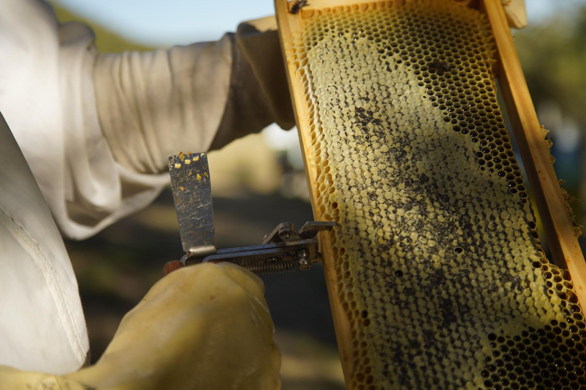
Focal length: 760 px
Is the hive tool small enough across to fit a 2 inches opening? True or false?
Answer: False.
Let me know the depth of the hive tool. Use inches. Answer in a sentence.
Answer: It's roughly 18.8 inches from the lens.
